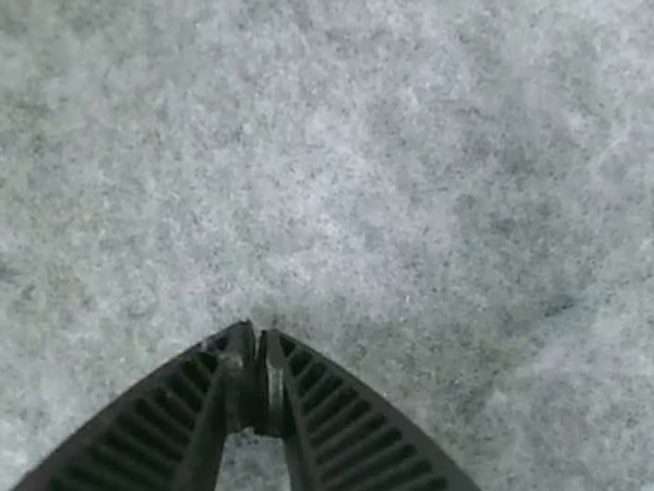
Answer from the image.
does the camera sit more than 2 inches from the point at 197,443 yes
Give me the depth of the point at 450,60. 6.4 inches
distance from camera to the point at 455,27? 6.5 inches
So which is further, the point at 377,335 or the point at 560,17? the point at 560,17
